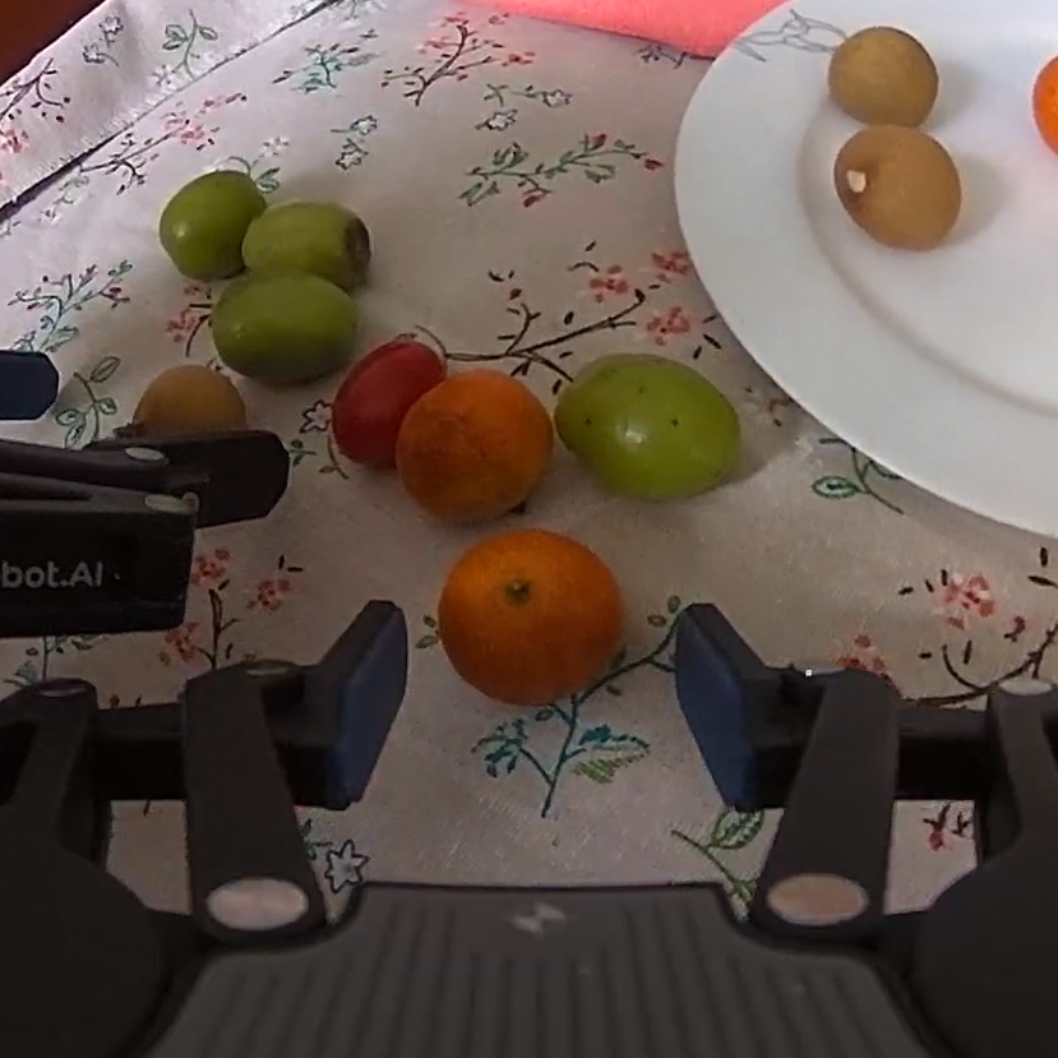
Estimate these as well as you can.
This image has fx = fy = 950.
<question>After the wrist spins the camera half a turn around its viewing axis, where would the lone green jujube at pixel (648, 425) be relative to the large orange mandarin at pixel (474, 444): right or left?</question>
<answer>Left</answer>
<question>To keep the lone green jujube at pixel (648, 425) from colliding with the red cherry tomato at pixel (387, 400), which sideways direction in the image should it not be moved, right or left?</question>
<answer>Left</answer>
